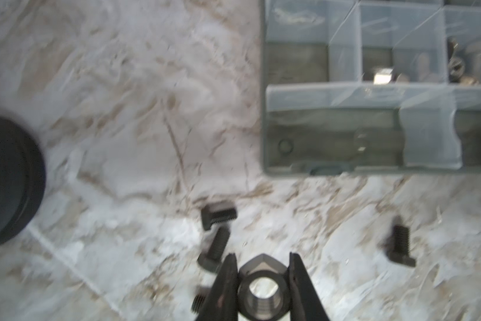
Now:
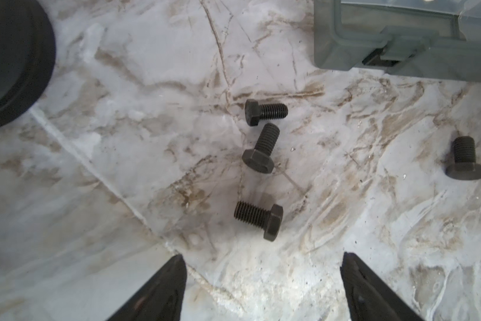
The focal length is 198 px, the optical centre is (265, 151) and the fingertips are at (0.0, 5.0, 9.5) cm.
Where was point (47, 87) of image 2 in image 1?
[40, 206]
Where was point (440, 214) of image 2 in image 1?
[380, 294]
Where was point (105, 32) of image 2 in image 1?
[84, 155]
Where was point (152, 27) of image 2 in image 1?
[123, 146]
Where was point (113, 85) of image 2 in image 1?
[92, 199]
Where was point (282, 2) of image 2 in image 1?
[235, 111]
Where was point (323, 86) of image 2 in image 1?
[272, 185]
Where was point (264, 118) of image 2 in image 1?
[216, 222]
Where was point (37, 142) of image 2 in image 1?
[33, 253]
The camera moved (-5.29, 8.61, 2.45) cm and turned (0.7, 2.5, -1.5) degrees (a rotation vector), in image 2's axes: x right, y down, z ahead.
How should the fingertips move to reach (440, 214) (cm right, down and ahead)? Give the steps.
Match in image 1: (380, 294)
Lens distortion: small, but non-square pixels can throw off triangulation
Estimated depth: about 17.6 cm
Right of the camera: about 15.6 cm
Down from the camera: about 5.2 cm
From the fingertips = (right, down, depth) - fingertips = (15.6, 5.2, 17.6) - (0.0, 5.0, 9.5) = (15.6, 0.2, 8.1) cm
Is that point where the fingertips would close? no
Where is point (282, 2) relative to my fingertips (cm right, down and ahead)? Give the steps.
Match in image 1: (235, 111)
Lens distortion: small
Without the rotation = (235, 111) rotated by (-0.7, -2.5, 1.5) degrees = (227, 112)
Parallax in y = 112 - 2 = 110 px
Pixels from centre = 112 - 151 = -39 px
Depth = (focal length * move down - pixels from centre * move ahead) / parallax = (198 * 8.61 - (-39) * 2.45) / 110 = (1704.78 - (-95.55)) / 110 = 1800.33 / 110 = 16.4 cm
Right of the camera: about 1.4 cm
Down from the camera: about -11.6 cm
From the fingertips = (right, down, depth) - fingertips = (1.4, -11.6, 16.4) - (0.0, 5.0, 9.5) = (1.4, -16.6, 6.9) cm
Is that point where the fingertips would close? no
